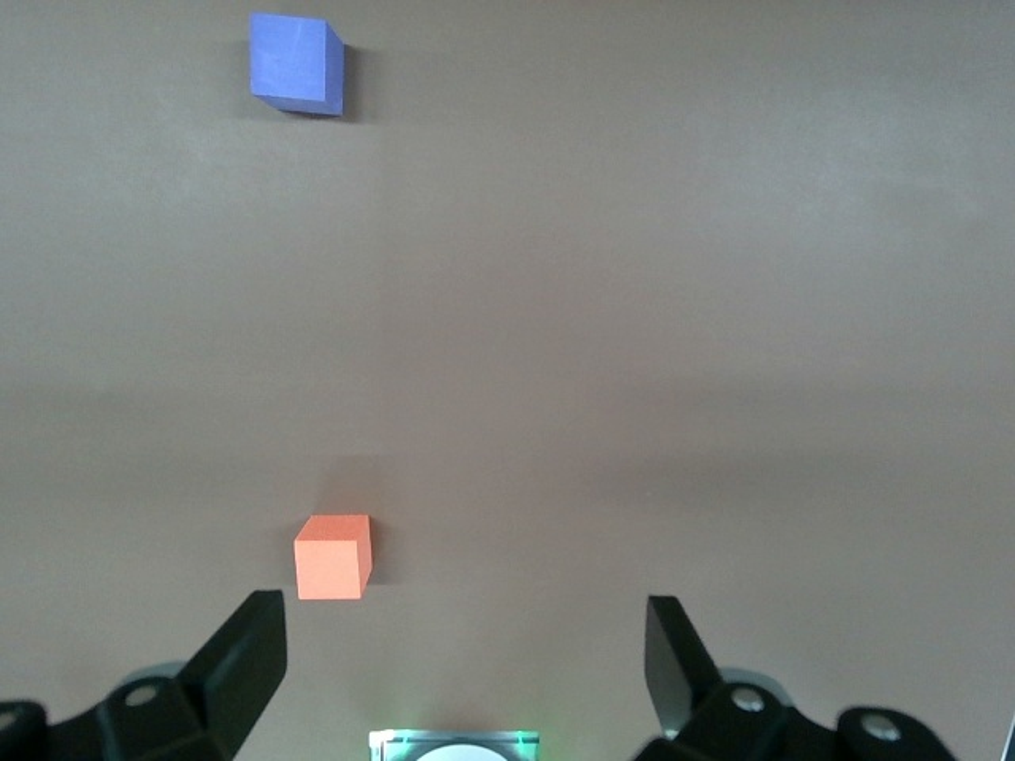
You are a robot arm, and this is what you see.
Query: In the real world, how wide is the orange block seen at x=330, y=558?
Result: About 7.4 cm
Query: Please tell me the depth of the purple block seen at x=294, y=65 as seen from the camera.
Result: About 48.5 cm
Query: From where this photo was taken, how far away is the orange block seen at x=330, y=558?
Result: About 58.7 cm
